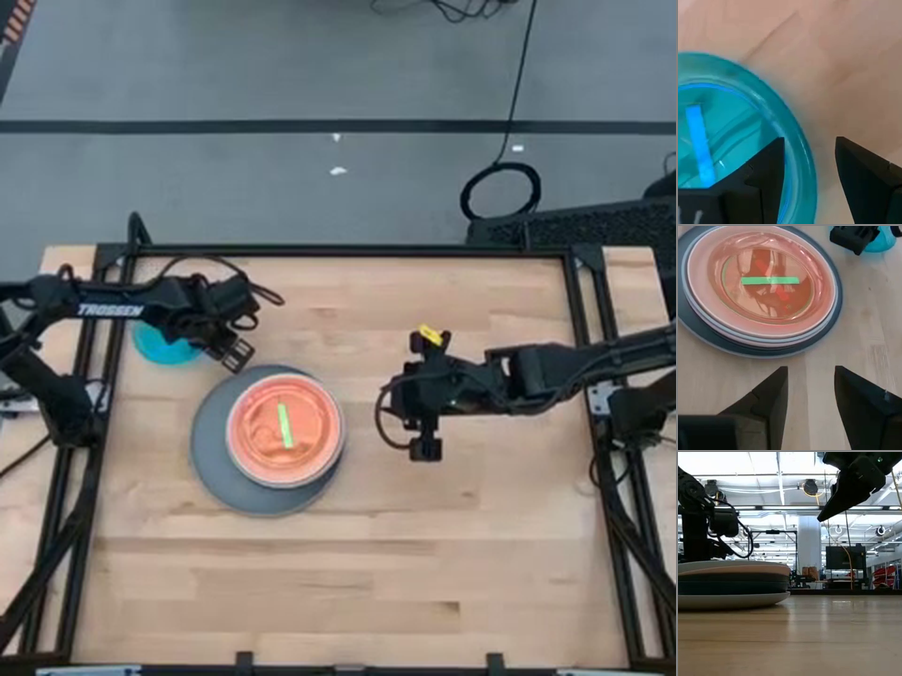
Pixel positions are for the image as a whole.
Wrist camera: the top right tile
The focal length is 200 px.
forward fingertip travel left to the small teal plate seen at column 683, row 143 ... 3.0 centimetres.
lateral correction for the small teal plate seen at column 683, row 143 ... Left 8.6 centimetres.
